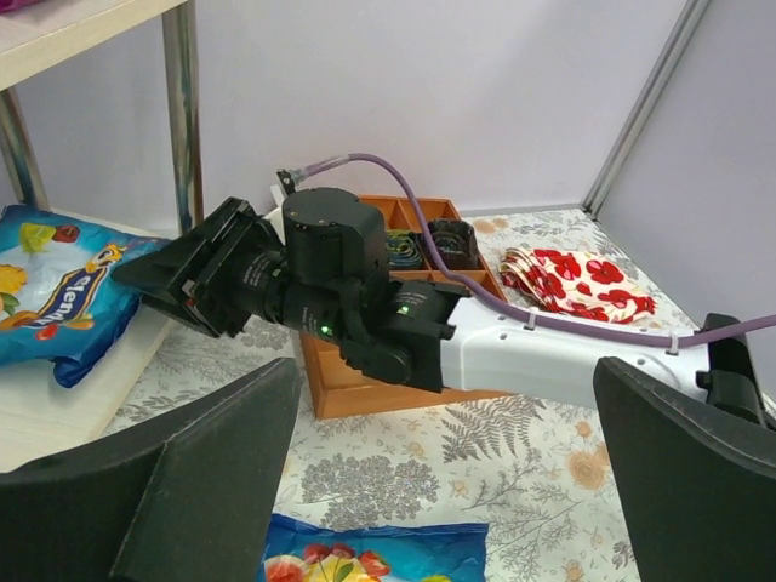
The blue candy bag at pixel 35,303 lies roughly 440 mm from the fingertips.
